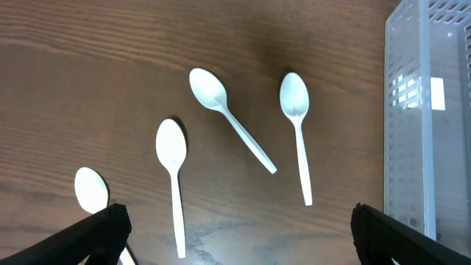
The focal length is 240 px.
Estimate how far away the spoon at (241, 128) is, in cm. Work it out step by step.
Physical span ≈ 16.7 cm
Endpoints: (191, 70), (275, 167)
Apparent span = √((275 - 191)² + (167 - 70)²) = 128 px
Distance = focal length · physical span / apparent span = 240 · 16.7 / 128 = 31.3 cm
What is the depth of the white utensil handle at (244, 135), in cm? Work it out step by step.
Physical span ≈ 10.1 cm
Endpoints: (224, 110), (274, 172)
Apparent span = √((274 - 224)² + (172 - 110)²) = 80 px
Distance = focal length · physical span / apparent span = 240 · 10.1 / 80 = 30.3 cm
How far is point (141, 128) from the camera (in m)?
0.32
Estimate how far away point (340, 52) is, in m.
0.33
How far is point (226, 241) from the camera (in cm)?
29.0
